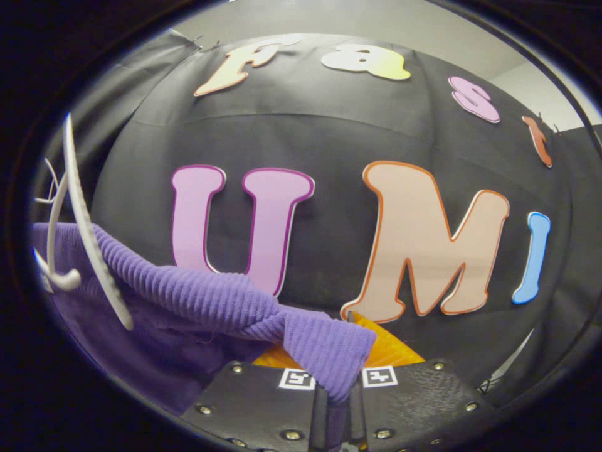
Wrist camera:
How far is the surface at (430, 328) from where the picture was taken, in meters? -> Around 0.297 m.
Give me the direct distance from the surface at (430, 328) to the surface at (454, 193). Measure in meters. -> About 0.314 m.
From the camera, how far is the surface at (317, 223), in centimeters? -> Approximately 32.1 cm.
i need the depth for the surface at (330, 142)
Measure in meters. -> The depth is 0.318 m.
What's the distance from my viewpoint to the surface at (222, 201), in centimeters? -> About 34.7 cm.
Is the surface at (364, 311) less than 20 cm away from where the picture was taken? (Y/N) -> N.
